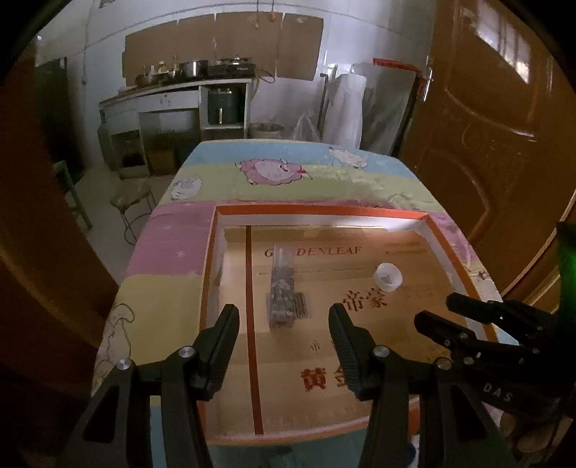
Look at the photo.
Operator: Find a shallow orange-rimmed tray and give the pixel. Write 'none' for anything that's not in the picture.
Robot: (317, 209)
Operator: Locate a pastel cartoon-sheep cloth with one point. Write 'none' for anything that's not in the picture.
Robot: (274, 173)
